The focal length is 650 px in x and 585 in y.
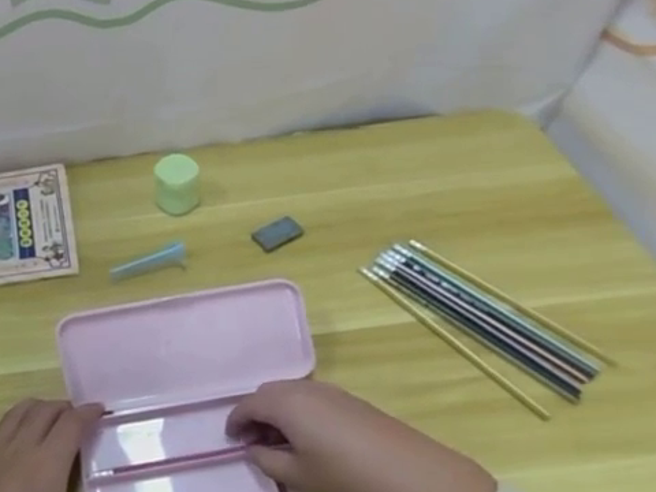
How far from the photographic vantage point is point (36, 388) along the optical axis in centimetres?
51.4

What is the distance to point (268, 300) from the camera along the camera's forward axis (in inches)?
21.61

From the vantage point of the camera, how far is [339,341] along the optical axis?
1.996ft

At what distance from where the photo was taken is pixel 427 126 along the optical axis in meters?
0.804

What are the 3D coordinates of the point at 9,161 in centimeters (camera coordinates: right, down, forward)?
(-33.4, -10.1, 64.6)

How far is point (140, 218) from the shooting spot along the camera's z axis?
654mm

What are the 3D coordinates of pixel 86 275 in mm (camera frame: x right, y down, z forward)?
(-224, 35, 603)

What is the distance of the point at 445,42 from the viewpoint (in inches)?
28.04

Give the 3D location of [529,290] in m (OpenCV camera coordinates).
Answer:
(0.167, 0.042, 0.676)

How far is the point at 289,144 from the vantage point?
757mm

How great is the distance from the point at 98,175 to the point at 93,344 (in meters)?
0.259

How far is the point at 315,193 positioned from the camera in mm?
709

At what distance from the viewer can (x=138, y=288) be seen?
1.970 feet
